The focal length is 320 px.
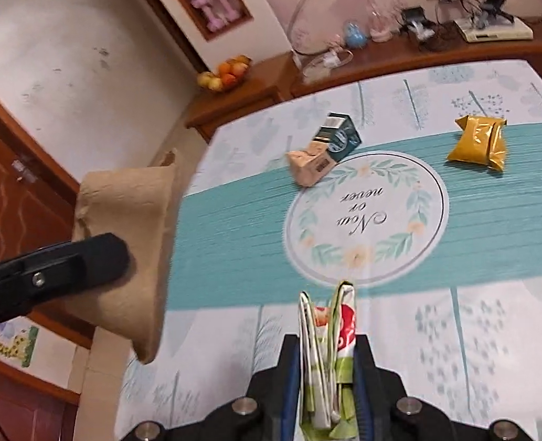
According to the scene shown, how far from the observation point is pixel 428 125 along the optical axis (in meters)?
0.40

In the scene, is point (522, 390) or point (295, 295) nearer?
point (522, 390)

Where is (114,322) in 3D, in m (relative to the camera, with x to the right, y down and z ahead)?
(-0.068, 0.040, 0.120)

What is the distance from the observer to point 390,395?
0.07 meters

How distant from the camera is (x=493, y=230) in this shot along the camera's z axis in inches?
10.48

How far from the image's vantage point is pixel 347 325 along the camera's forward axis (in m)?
0.11

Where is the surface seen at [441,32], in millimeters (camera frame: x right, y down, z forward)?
(709, -880, 1118)

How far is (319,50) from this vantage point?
1546 mm

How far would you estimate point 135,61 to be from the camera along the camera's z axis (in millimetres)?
2439

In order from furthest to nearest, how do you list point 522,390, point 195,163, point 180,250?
point 195,163 > point 180,250 > point 522,390

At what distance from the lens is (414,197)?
34.0 cm

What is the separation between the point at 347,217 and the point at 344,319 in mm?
268

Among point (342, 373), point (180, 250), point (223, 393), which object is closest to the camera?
point (342, 373)

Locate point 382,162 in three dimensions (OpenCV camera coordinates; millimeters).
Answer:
(143, -79, 400)

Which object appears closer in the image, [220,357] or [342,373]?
[342,373]

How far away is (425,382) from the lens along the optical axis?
0.718ft

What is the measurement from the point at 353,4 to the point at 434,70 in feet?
3.76

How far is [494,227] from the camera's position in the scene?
0.27 metres

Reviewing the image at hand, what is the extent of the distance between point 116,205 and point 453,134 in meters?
0.41

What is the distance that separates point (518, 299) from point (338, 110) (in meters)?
0.42

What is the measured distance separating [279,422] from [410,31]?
66.40 inches

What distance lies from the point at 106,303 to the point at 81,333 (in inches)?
81.77
